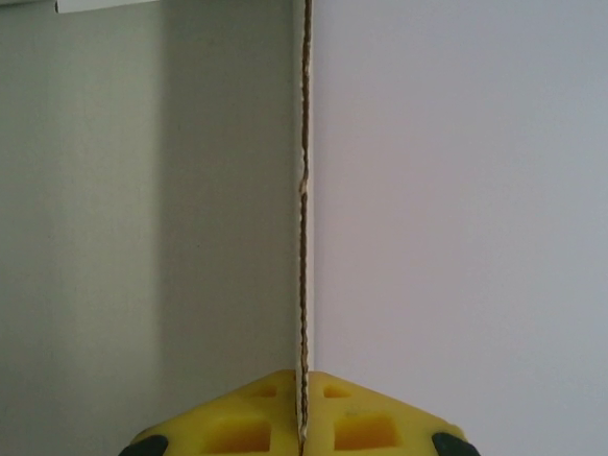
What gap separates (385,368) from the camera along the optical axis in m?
0.357

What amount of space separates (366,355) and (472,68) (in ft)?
0.839

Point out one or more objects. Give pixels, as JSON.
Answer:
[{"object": "upright card wall", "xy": [301, 193]}]

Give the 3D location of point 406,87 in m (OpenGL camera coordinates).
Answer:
(0.083, 0.114, -0.332)

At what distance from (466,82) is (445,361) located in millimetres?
234

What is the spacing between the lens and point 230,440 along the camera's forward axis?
2.77 inches

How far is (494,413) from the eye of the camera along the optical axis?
1.162 feet

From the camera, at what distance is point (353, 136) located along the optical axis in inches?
13.78

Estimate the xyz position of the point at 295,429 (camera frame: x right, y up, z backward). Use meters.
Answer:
(-0.001, -0.033, -0.066)

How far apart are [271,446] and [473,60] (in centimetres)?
34.3

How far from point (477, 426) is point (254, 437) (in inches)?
14.06

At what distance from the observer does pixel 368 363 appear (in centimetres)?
36.2

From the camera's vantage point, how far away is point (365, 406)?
0.239 feet

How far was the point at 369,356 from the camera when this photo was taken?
1.186 feet

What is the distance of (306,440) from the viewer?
2.46 inches
